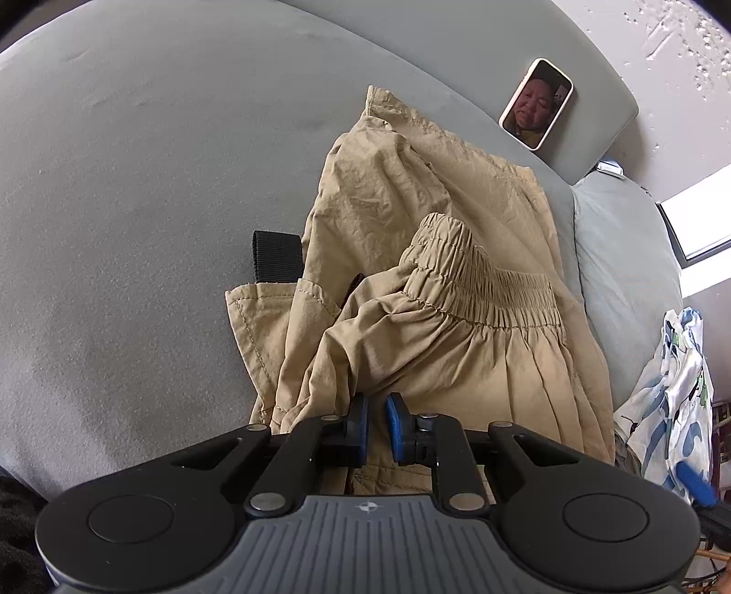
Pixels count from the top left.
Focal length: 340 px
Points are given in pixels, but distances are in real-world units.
Question: Please give distance of pixel x=343, y=386 from pixel x=493, y=455.
Answer: approx. 2.2 inches

Question: does pixel x=295, y=486 sit closer to the lens than pixel x=425, y=283 does
(Y/N)
Answer: Y

Question: Which lies at a shorter distance from the camera: pixel x=288, y=495 or the black strap? It may not be in the frame, in which case answer "None".
Answer: pixel x=288, y=495

